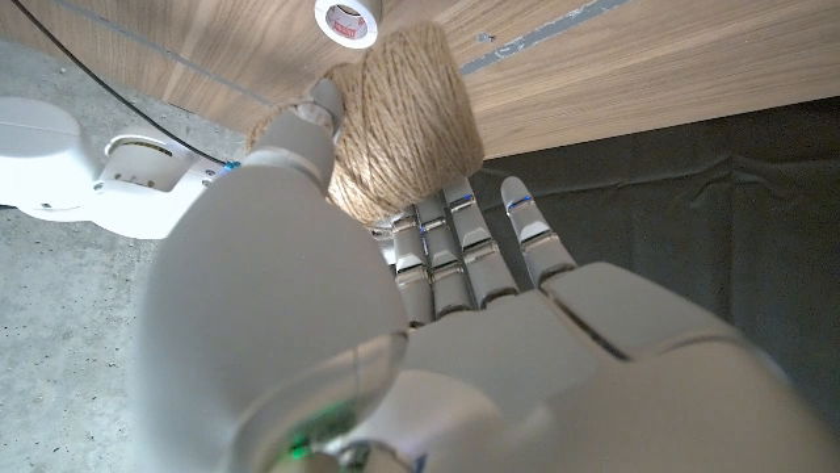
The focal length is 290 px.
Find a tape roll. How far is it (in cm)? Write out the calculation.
Location: (348, 19)
Edges: (318, 24), (378, 24)
Span in the image = 378 - 318 = 60 px
Physical span: about 6.7 cm
Distance from the camera = focal length * physical span / span in the image = 290 * 6.7 / 60 = 32.4 cm
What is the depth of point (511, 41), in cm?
33.4
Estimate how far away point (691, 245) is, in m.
0.391
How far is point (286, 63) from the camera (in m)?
0.438
